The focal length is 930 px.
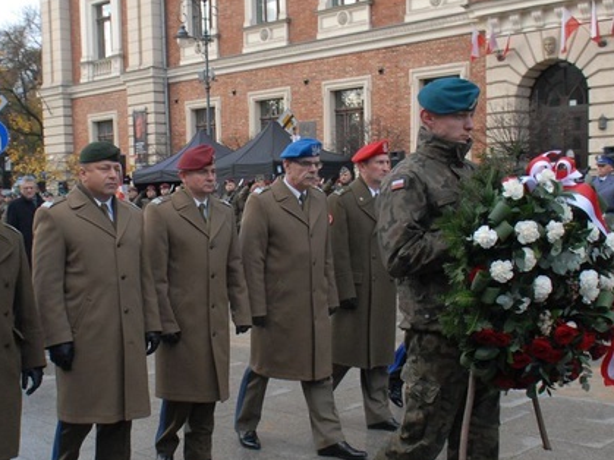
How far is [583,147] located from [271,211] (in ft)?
71.0

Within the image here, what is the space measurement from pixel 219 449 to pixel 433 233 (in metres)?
2.98

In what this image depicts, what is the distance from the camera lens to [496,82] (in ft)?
88.7

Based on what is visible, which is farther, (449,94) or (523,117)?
(523,117)

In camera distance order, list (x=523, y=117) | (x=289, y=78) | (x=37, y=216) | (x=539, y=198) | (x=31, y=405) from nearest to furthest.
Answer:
(x=539, y=198) < (x=37, y=216) < (x=31, y=405) < (x=523, y=117) < (x=289, y=78)

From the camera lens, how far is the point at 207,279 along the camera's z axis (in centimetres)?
575

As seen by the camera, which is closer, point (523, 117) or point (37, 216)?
point (37, 216)

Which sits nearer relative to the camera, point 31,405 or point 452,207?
point 452,207

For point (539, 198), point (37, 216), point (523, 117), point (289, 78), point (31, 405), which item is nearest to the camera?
point (539, 198)

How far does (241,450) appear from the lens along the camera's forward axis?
20.6 feet

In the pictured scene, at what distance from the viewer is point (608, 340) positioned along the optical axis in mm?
3995

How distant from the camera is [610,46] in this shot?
81.2 feet

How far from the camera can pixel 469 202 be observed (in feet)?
12.7

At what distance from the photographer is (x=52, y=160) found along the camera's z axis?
42240 mm

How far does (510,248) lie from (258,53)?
31.4m

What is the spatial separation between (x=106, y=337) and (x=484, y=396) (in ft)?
6.95

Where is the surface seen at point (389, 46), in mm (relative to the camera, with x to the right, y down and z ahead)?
(2589, -5830, 30182)

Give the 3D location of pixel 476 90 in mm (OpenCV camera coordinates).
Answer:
(737, -607, 4145)

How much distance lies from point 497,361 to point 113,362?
7.27ft

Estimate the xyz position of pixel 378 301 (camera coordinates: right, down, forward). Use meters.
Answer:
(0.52, 0.52, 6.82)

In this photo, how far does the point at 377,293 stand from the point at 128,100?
33.9 meters

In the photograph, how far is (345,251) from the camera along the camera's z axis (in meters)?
6.86

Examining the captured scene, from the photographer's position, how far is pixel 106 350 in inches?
198
